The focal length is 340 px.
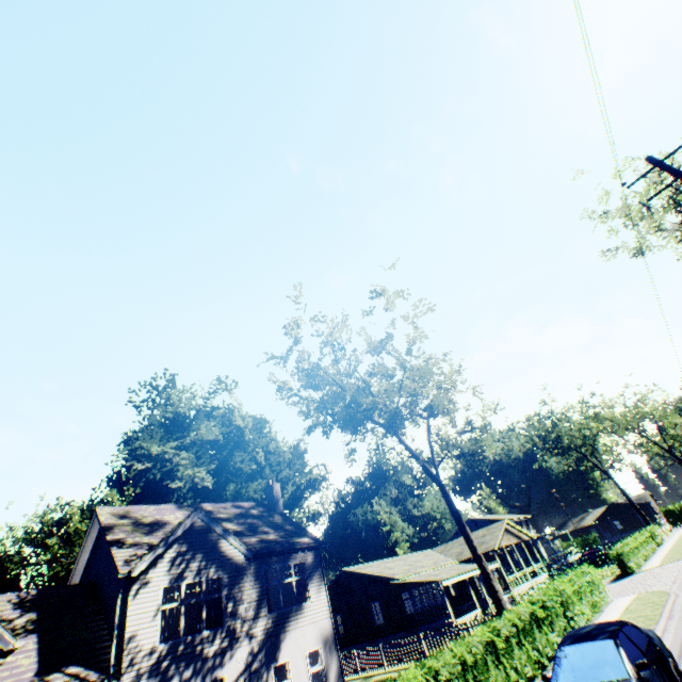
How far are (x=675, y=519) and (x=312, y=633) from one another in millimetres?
75055

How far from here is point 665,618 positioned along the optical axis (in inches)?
525

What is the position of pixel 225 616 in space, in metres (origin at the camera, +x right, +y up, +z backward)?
(-5.19, -12.36, -15.30)

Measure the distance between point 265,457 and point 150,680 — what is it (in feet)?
150

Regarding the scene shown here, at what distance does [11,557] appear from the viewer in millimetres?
30750

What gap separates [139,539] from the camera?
53.9 feet

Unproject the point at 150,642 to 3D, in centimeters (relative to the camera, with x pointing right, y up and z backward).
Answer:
(-736, -1165, -1320)

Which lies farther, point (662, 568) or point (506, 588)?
point (506, 588)

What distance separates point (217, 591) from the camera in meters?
16.0

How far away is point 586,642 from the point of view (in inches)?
300

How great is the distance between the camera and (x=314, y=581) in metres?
19.1

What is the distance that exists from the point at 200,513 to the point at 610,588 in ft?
90.6

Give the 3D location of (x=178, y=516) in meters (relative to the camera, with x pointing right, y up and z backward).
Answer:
(-9.52, -10.27, -19.97)

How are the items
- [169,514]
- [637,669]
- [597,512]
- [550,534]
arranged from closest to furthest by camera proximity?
[637,669] → [169,514] → [550,534] → [597,512]

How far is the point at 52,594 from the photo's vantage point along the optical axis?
50.7ft

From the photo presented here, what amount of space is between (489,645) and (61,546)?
130ft

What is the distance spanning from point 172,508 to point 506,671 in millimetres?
18491

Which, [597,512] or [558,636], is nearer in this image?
[558,636]

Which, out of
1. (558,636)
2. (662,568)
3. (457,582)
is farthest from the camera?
(457,582)

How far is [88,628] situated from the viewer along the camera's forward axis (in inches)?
552

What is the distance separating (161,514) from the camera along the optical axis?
19.8m

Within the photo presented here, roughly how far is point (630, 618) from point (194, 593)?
19.0 meters

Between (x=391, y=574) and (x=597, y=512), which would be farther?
(x=597, y=512)
